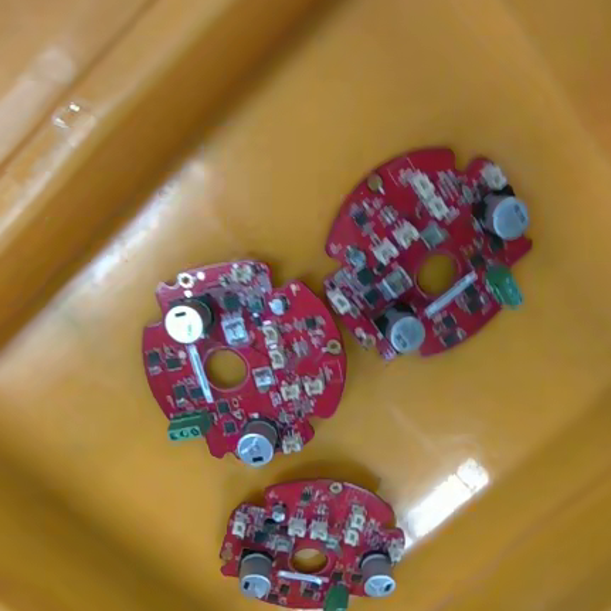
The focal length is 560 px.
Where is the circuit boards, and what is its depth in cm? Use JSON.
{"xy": [244, 359], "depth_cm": 24.8}
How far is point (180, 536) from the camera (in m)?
0.287
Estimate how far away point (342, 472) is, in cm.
28.4
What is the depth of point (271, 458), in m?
0.250
